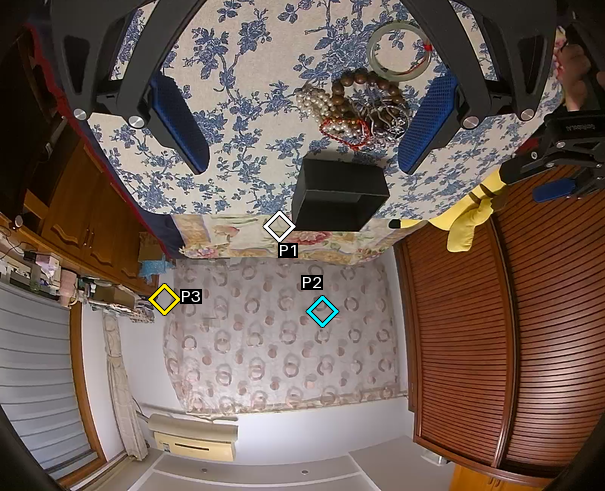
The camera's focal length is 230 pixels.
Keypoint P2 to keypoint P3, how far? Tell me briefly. Between keypoint P2 and keypoint P3, the distance is 156.0 centimeters.
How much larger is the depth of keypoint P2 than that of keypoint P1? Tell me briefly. Depth-wise, keypoint P2 exceeds keypoint P1 by 98.1 centimeters.
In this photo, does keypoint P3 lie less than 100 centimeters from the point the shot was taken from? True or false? false
